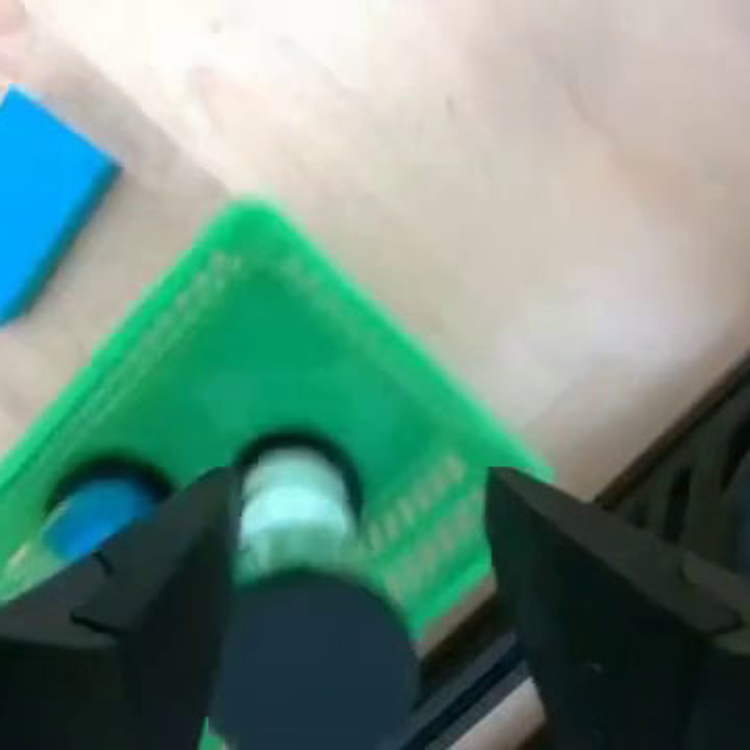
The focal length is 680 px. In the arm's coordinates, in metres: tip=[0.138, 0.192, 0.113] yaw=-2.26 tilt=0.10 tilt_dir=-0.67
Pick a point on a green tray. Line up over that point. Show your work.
Green tray: at (248, 313)
Going straight down, the gripper lands at: (326, 336)
Offset right in the picture ~ -0.026 m
Offset up in the picture ~ 0.007 m
Picture right, in the arm's axes = (cos(yaw), sin(yaw)) = (cos(-2.26), sin(-2.26)) = (-0.636, -0.772)
Picture up, in the arm's axes = (-sin(yaw), cos(yaw)) = (0.772, -0.636)
Move = offset right * picture right + offset up * picture up = -0.026 * (-0.636, -0.772) + 0.007 * (0.772, -0.636) = (0.022, 0.016) m
Goal = tip + move = (0.138, 0.192) + (0.022, 0.016) = (0.160, 0.208) m
Length of the move = sqrt(0.022**2 + 0.016**2) = 0.027 m
Lined up before moving (within 0.02 m)? 0.027 >= 0.02, so no
